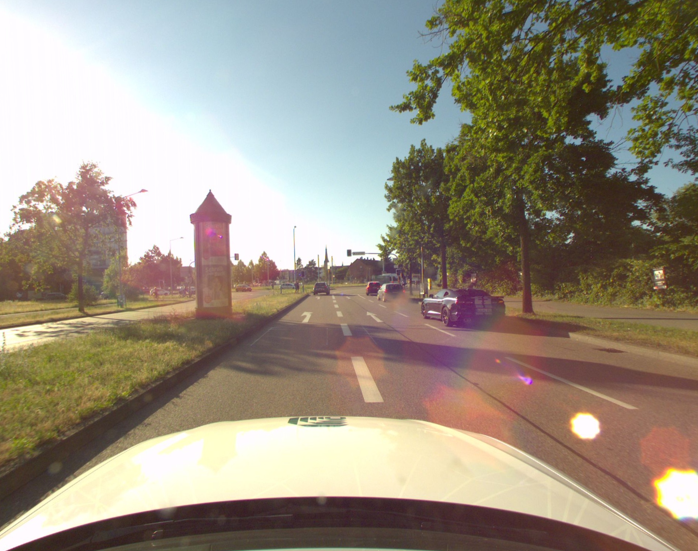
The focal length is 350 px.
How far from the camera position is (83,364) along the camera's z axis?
546 centimetres

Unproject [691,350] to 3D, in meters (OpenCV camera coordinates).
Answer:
(6.51, 1.43, 7.52)

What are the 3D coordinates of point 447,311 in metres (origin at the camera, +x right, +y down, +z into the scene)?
(3.34, 1.26, 12.77)

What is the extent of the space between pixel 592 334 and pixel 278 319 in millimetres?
10694

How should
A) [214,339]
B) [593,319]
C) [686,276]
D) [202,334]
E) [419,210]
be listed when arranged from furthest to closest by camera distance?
[419,210] > [686,276] > [593,319] > [202,334] > [214,339]

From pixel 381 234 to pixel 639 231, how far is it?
18.2 m

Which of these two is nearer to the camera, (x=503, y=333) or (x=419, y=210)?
(x=503, y=333)

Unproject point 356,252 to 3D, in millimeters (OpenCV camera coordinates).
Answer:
(724, -3252, 50753)

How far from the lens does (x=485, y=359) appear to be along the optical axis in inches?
288

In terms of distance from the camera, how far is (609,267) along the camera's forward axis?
706 inches

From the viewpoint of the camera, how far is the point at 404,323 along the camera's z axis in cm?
1370

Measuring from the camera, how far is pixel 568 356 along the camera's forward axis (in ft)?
25.2

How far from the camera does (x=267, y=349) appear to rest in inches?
324

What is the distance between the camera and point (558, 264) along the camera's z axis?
73.7 ft

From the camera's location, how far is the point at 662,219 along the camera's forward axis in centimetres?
1684

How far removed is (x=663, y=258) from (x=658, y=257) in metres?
0.23

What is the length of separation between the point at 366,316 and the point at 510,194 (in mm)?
7489

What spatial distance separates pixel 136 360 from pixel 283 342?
3.89 meters

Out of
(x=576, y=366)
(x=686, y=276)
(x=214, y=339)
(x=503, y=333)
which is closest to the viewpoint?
(x=576, y=366)

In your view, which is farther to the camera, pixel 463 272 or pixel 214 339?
pixel 463 272

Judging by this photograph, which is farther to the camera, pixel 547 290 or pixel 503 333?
pixel 547 290

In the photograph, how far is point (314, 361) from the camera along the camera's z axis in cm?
704

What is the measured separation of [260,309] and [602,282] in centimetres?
1638
